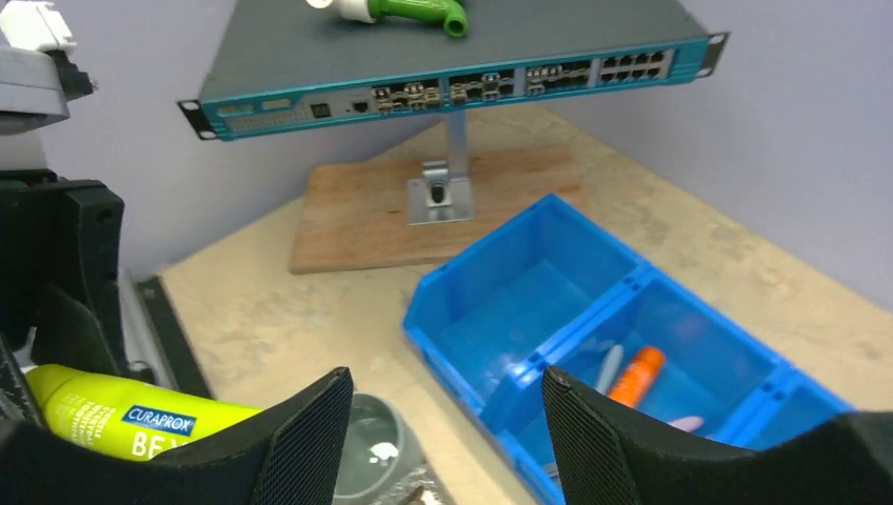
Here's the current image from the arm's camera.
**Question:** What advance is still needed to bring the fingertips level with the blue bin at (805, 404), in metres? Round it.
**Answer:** 0.12

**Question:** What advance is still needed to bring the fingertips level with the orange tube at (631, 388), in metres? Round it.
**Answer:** 0.18

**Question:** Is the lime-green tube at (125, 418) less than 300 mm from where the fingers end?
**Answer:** Yes.

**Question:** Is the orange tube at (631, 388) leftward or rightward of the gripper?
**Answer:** right

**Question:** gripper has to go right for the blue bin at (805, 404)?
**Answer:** Yes.

